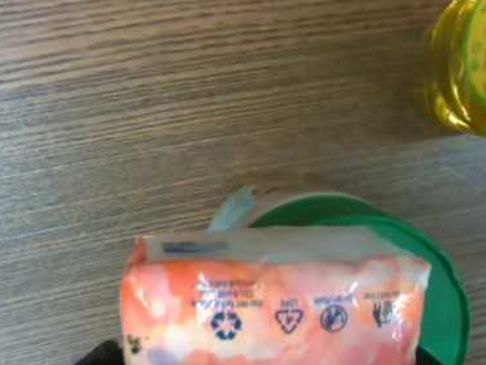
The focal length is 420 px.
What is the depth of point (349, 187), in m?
0.184
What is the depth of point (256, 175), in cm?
17.8
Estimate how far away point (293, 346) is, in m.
0.069
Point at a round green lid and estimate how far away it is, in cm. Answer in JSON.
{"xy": [330, 210], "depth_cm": 11.1}
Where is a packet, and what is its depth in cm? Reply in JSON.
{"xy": [272, 312], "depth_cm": 6.8}
